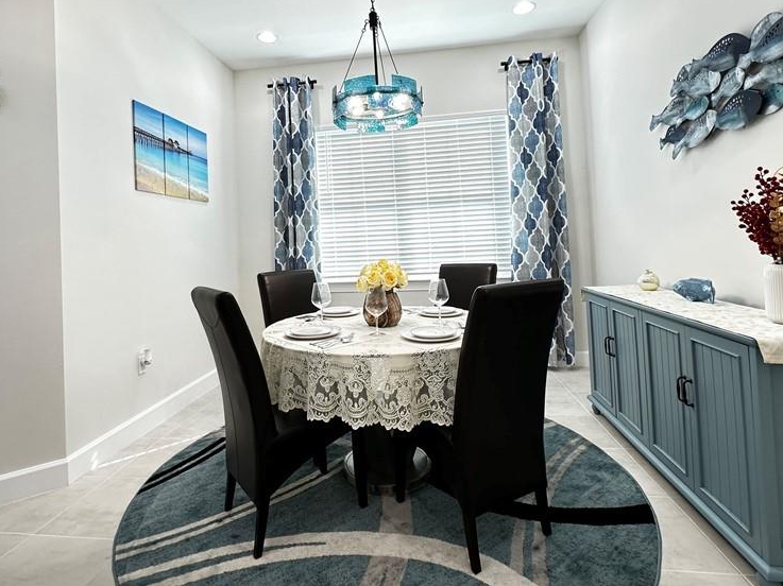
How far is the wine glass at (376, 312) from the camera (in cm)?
216.2
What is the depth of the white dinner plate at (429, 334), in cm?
183.8
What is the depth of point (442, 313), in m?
2.426
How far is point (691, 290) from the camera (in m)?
2.117
